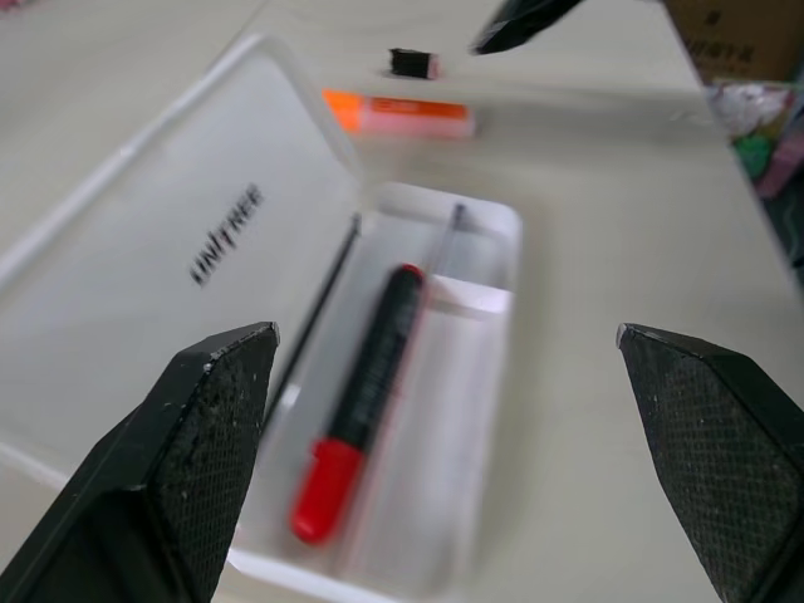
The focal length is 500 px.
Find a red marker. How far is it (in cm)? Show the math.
Pixel: (363, 402)
Opposite edges: (308, 543), (409, 264)
Apparent size = √((409 - 308)² + (543 - 264)²) = 297 px
Actual size ≈ 12.2 cm
Distance from the camera = focal length · actual size / apparent size = 500 · 12.2 / 297 = 20.5 cm
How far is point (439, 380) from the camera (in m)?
0.215
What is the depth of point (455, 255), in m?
0.261
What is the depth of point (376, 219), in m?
0.274
